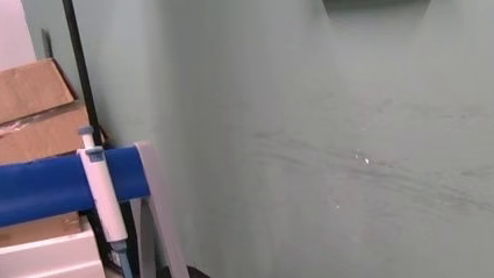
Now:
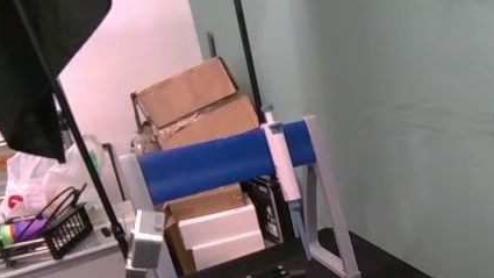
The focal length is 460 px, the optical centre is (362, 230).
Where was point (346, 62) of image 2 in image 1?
[203, 82]
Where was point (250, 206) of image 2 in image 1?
[88, 232]
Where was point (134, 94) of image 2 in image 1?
out of view
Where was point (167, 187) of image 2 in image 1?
out of view
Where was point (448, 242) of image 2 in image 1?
out of view
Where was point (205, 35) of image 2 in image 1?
[39, 32]
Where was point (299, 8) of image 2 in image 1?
[151, 18]
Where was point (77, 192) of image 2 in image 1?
out of view
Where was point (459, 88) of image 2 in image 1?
[319, 121]
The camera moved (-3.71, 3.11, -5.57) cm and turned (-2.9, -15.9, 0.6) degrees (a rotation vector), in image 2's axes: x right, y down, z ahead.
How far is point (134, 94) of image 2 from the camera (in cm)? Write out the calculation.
Same point in image 1: out of view, so can't triangulate
Depth by eye ~ 173.9 cm
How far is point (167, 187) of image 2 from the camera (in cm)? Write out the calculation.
Same point in image 1: out of view, so can't triangulate
Depth by eye ~ 63.5 cm
